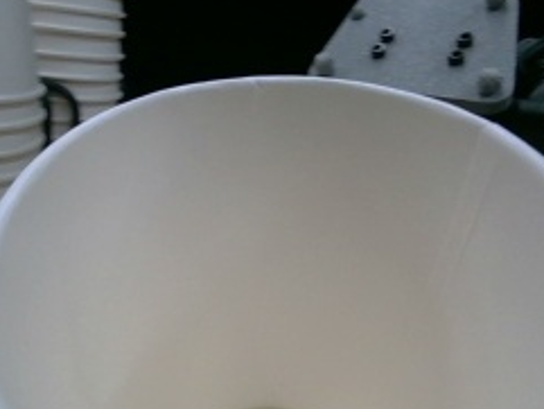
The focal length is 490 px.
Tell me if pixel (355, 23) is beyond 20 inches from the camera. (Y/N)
N
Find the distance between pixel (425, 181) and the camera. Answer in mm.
92 millimetres
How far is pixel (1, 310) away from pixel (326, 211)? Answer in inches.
2.6 inches
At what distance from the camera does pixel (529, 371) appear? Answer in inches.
2.9 inches
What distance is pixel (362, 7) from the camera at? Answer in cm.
16.3 centimetres
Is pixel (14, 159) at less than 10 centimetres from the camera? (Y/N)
N
